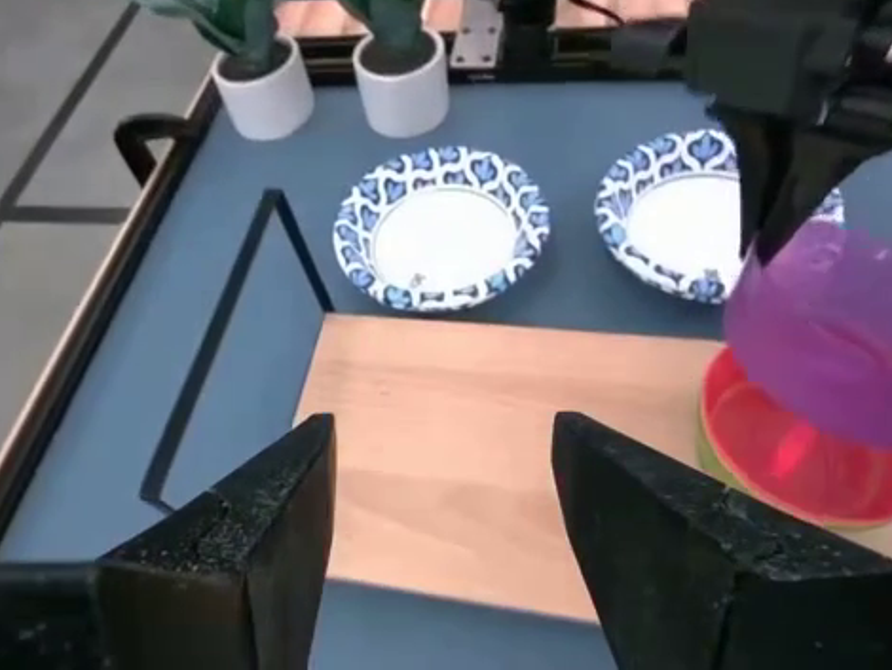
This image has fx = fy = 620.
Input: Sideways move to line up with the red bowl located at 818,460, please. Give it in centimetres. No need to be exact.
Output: Around 23 cm right.
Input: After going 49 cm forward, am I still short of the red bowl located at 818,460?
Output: no
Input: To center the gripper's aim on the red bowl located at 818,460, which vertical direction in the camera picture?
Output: The gripper should go down.
